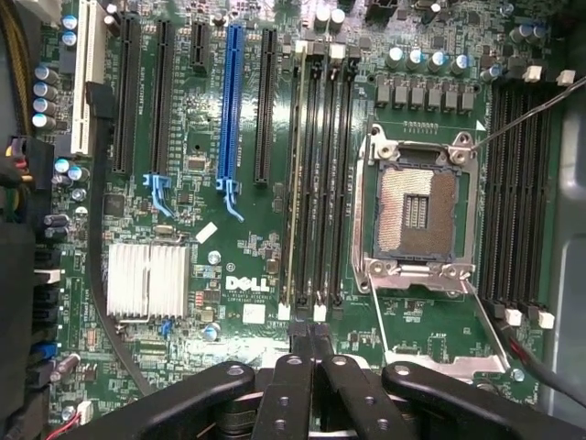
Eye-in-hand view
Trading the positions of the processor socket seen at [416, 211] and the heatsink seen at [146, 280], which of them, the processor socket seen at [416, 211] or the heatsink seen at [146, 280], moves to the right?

The heatsink

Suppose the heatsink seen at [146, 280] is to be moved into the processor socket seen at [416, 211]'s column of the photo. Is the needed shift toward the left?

No

